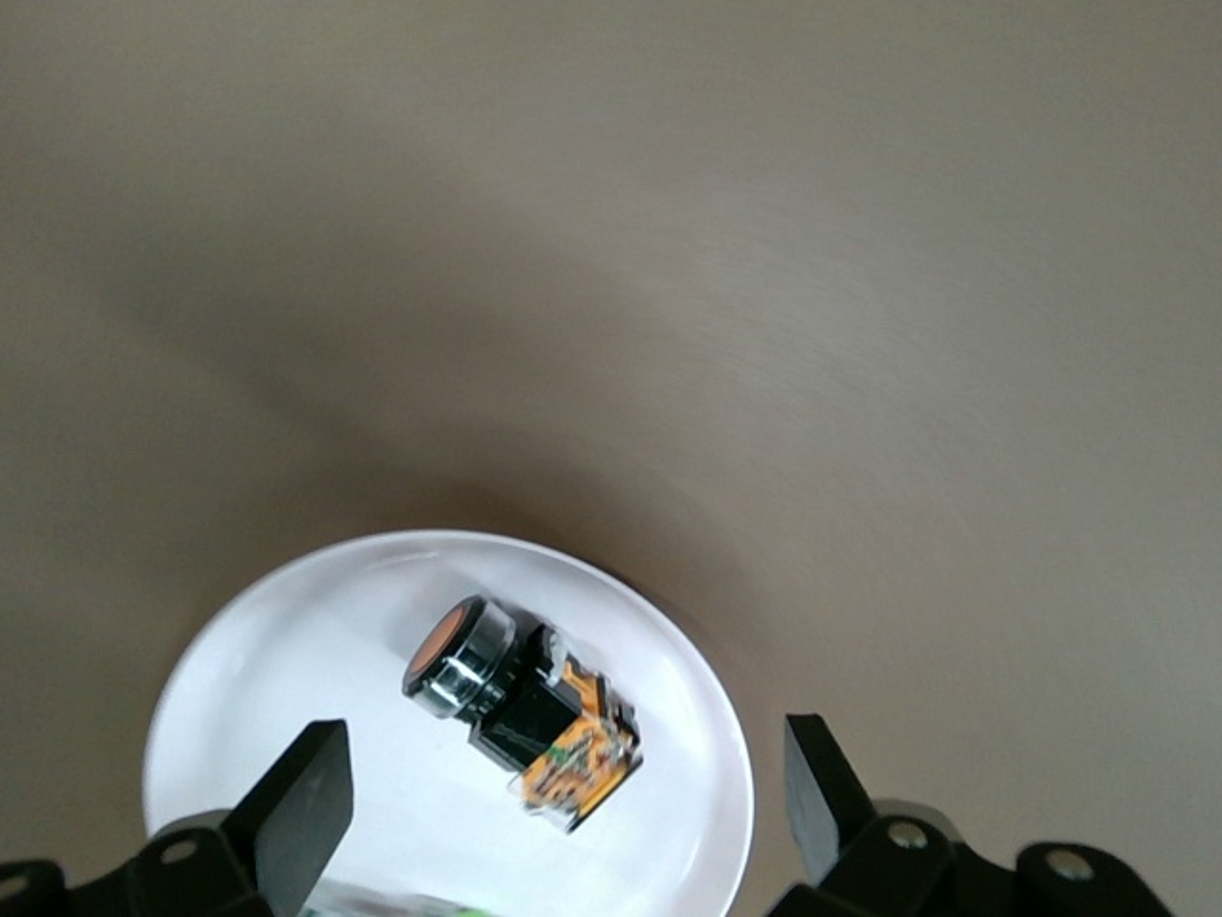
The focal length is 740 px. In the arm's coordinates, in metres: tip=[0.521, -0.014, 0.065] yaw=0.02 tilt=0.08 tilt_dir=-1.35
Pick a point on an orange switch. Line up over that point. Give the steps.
Orange switch: at (520, 709)
Going straight down, the gripper lands at: (574, 617)
Offset right in the image ≈ -0.014 m
Offset up in the image ≈ -0.016 m
Image right, in the arm's axes = (cos(yaw), sin(yaw)) = (cos(0.02), sin(0.02)) = (1.000, 0.020)
Image up, in the arm's axes = (-sin(yaw), cos(yaw)) = (-0.020, 1.000)
Move = offset right * image right + offset up * image up = -0.014 * (1.000, 0.020) + (-0.016) * (-0.020, 1.000) = (-0.014, -0.016) m
Target = tip + move = (0.521, -0.014) + (-0.014, -0.016) = (0.507, -0.030) m
Length of the move = sqrt((-0.014)^2 + (-0.016)^2) = 0.021 m
Lined up before moving (within 0.02 m)? 0.021 >= 0.02, so no
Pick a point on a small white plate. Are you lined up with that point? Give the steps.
Small white plate: at (270, 709)
Going straight down, the gripper lands at: (574, 617)
Offset right in the image ≈ -0.097 m
Offset up in the image ≈ -0.030 m
Image right, in the arm's axes = (cos(yaw), sin(yaw)) = (cos(0.02), sin(0.02)) = (1.000, 0.020)
Image up, in the arm's axes = (-sin(yaw), cos(yaw)) = (-0.020, 1.000)
Move = offset right * image right + offset up * image up = -0.097 * (1.000, 0.020) + (-0.030) * (-0.020, 1.000) = (-0.096, -0.032) m
Target = tip + move = (0.521, -0.014) + (-0.096, -0.032) = (0.425, -0.046) m
Length of the move = sqrt((-0.096)^2 + (-0.032)^2) = 0.101 m
Lined up (within 0.02 m)? 0.101 >= 0.02, so no
